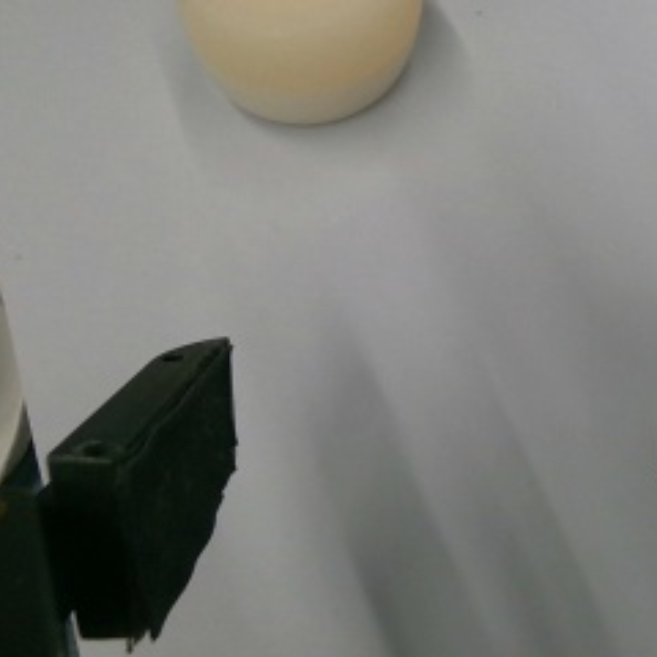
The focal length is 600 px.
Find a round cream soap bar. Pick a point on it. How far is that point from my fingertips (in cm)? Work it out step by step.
Where the fingertips would meet: pixel (437, 374), depth ~ 11.2 cm
Round cream soap bar: pixel (299, 45), depth ~ 14.2 cm
Forward = object depth - fingertip depth = 14.2 - 11.2 = 3.0 cm
Right of the fingertips ~ -3.0 cm
Down from the fingertips ~ -7.7 cm
Straight-line distance = sqrt(forward**2 + right**2 + down**2) = sqrt(3.0**2 + (-3.0)**2 + (-7.7)**2) = 8.8 cm
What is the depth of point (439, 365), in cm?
14.5
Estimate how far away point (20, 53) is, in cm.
18.5
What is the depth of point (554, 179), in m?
0.16
